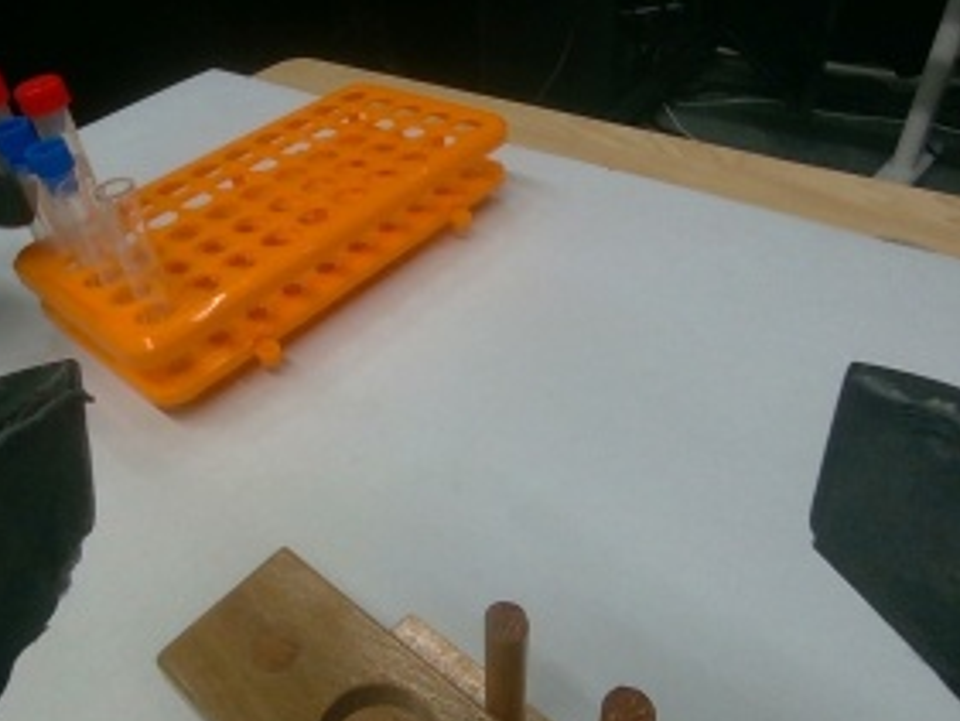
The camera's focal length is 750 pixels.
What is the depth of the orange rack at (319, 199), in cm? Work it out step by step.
True size ≈ 24.0 cm
Opposite edges: (79, 340), (504, 127)
Size in pixels = √((504 - 79)² + (340 - 127)²) = 475 px
Depth = focal length · true size / size in pixels = 750 · 24.0 / 475 = 37.9 cm
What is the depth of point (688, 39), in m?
1.879
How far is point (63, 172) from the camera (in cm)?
29.0
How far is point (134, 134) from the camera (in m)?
0.575
